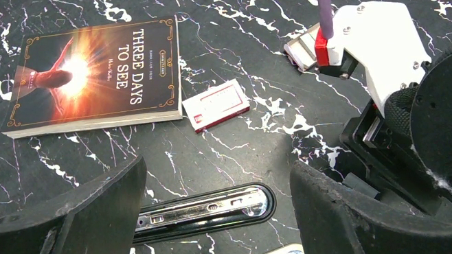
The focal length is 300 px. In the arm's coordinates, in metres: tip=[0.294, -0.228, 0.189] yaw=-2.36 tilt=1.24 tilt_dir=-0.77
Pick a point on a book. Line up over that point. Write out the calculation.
Book: at (97, 81)
Going straight down, the gripper lands at: (226, 202)
Offset right in the picture ≈ -0.156 m
Offset up in the picture ≈ 0.146 m
Picture right, in the arm's axes = (cos(yaw), sin(yaw)) = (cos(-2.36), sin(-2.36)) = (-0.710, -0.704)
Picture up, in the arm's axes = (-sin(yaw), cos(yaw)) = (0.704, -0.710)
Move = offset right × picture right + offset up × picture up = -0.156 × (-0.710, -0.704) + 0.146 × (0.704, -0.710) = (0.214, 0.006) m
Target = tip + move = (0.294, -0.228) + (0.214, 0.006) = (0.508, -0.222) m
Distance to move = √(0.214² + 0.006²) = 0.214 m
Lined up before moving (within 0.02 m)? 0.214 ≥ 0.02, so no
